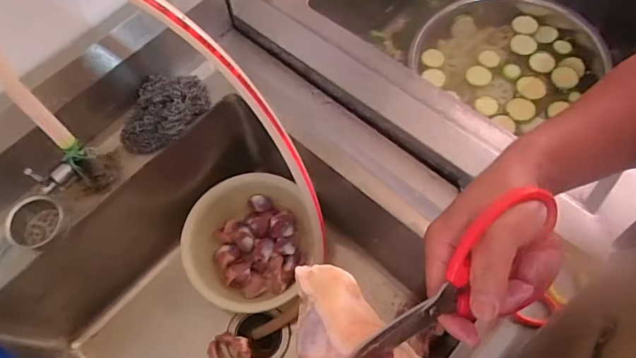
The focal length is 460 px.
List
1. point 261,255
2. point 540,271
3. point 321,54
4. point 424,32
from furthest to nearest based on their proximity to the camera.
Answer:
point 424,32, point 261,255, point 321,54, point 540,271

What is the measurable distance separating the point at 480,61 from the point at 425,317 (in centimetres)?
76.9

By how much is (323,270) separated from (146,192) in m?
0.741

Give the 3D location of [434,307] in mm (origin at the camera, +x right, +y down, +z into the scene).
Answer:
(79, 87, 309)

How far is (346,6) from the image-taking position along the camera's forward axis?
1.237 metres

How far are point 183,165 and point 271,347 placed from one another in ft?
1.438

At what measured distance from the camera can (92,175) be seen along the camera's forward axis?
0.658 meters

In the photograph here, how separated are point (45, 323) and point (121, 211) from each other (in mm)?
266

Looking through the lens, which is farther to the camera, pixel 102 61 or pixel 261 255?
pixel 261 255

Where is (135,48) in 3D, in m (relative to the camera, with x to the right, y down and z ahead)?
(-0.266, -0.190, 0.665)

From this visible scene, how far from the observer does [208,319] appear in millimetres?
1102

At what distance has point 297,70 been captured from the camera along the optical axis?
73.9cm

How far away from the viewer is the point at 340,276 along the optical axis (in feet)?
1.142

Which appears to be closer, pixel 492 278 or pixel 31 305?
pixel 492 278

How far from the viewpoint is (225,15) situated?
0.774 metres

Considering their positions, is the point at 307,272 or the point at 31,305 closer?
the point at 307,272

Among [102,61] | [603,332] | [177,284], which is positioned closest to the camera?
[603,332]

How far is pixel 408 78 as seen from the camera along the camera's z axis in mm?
705

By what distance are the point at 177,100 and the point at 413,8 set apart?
0.653 meters

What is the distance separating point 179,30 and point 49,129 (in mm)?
247

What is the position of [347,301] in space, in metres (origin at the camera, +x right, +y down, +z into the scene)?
(0.022, 0.090, 0.336)

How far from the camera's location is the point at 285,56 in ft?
2.441

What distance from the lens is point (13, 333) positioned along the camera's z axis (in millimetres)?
711
